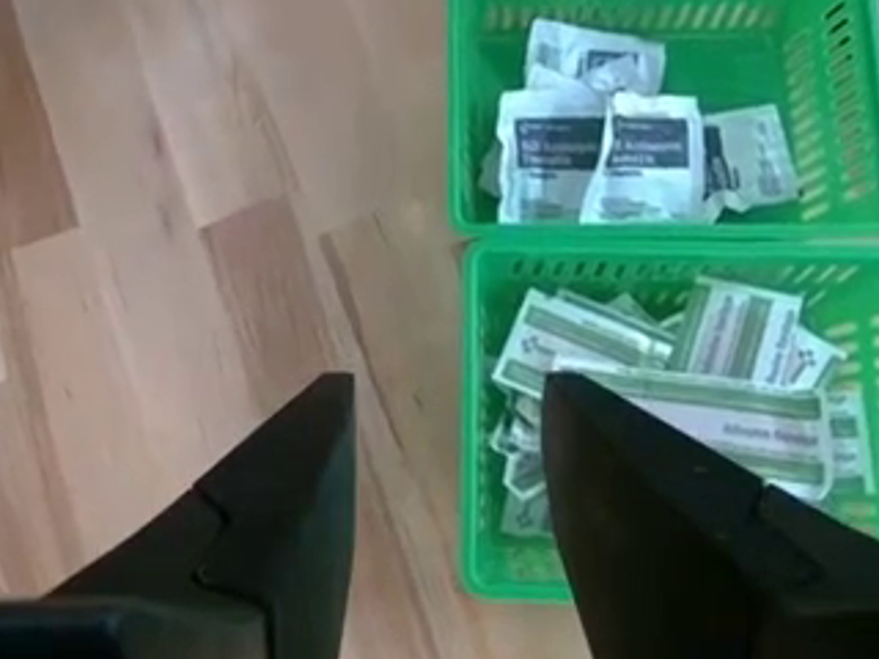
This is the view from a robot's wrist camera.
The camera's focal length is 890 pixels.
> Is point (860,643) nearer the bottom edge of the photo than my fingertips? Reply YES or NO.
YES
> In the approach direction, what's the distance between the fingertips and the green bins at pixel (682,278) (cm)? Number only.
18.9
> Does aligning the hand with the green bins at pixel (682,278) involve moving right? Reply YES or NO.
YES
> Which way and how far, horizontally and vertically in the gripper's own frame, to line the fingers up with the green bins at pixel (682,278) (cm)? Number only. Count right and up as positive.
[9.5, -6.2]
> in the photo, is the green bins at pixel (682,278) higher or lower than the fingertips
higher
